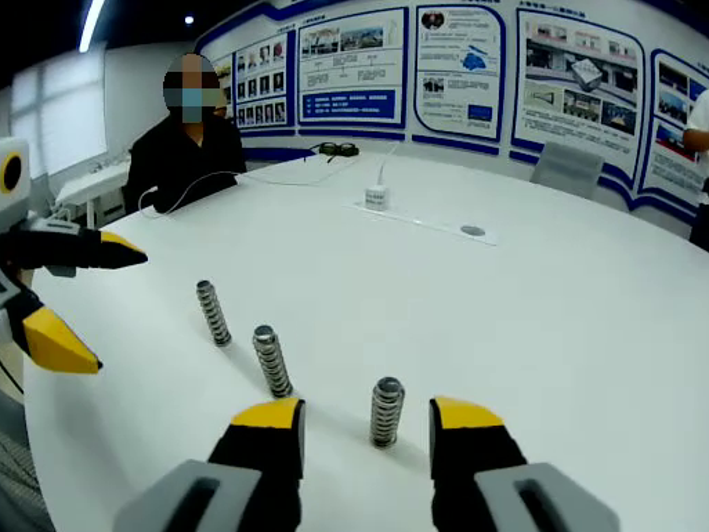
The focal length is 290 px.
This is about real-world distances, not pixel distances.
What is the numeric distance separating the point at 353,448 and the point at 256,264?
0.25m

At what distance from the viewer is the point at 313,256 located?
0.36m

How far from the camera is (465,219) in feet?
1.55

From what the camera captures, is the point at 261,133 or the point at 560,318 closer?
the point at 560,318

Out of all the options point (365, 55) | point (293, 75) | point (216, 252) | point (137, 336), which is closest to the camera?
point (137, 336)

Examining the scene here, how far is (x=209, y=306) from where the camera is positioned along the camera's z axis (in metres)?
0.20

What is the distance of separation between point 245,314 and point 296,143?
2.96 m

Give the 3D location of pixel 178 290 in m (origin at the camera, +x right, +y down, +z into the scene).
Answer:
(-0.202, 0.029, 0.290)

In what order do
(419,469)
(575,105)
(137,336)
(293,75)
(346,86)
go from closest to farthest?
(419,469), (137,336), (575,105), (346,86), (293,75)

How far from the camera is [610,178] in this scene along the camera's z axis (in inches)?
52.76

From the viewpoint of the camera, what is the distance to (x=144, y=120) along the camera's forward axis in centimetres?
316.7

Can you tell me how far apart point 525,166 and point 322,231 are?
6.260 ft

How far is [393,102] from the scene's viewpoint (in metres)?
2.06

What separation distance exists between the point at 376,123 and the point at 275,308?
2.34 m

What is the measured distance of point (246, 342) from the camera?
228 mm

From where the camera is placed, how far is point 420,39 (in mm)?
1660

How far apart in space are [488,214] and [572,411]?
418 millimetres

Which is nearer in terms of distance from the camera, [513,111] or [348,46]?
[513,111]

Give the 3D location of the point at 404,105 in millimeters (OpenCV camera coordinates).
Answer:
(381, -1270, 2025)

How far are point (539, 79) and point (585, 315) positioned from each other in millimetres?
1965

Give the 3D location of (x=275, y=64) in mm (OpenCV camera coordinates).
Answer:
(-873, -2154, 2484)

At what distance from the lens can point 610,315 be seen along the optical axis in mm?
234

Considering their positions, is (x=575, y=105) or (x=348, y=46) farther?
(x=348, y=46)
